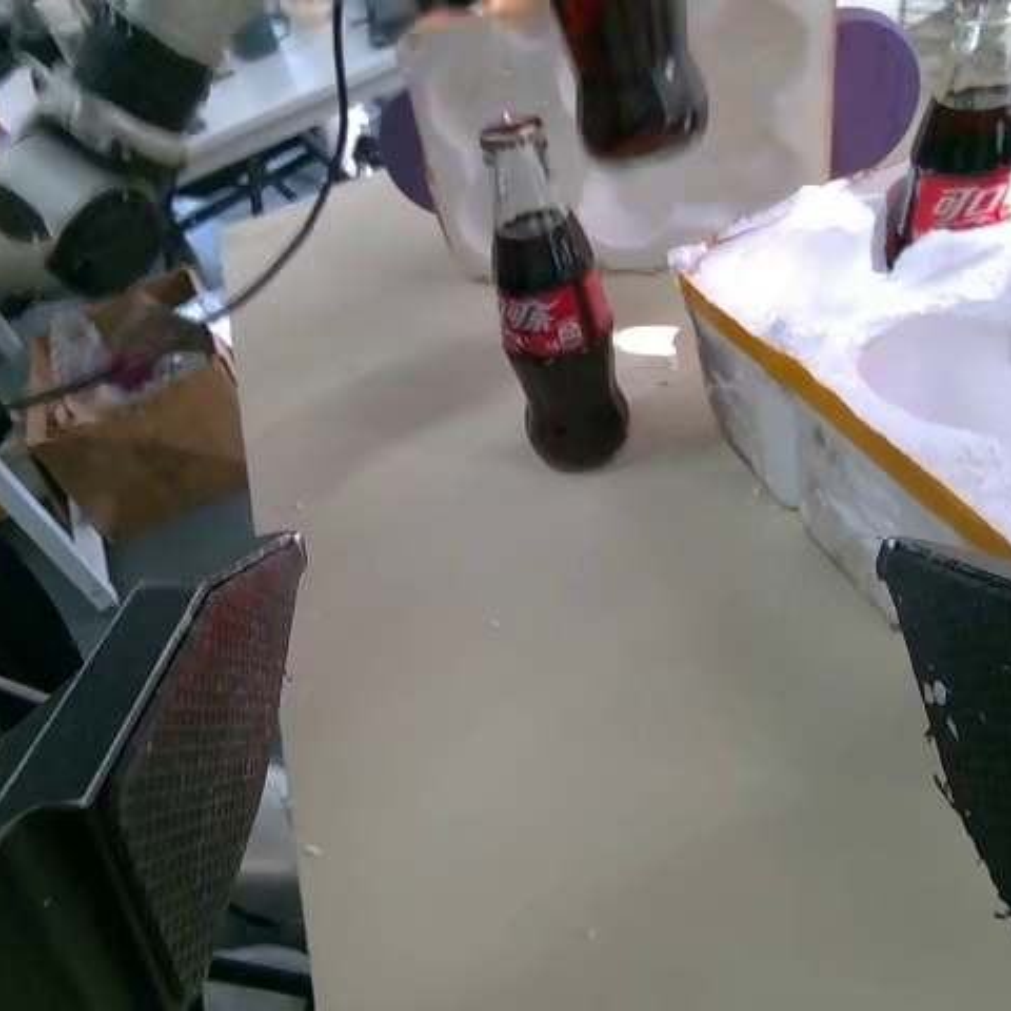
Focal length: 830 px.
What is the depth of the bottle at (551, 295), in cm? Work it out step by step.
True size ≈ 17.3 cm
Opposite edges: (521, 118), (582, 468)
Apparent size = √((582 - 521)² + (468 - 118)²) = 355 px
Distance = focal length · true size / apparent size = 830 · 17.3 / 355 = 40.4 cm
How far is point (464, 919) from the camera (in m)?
0.301
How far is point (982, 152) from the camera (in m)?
0.340
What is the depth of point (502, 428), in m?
0.498
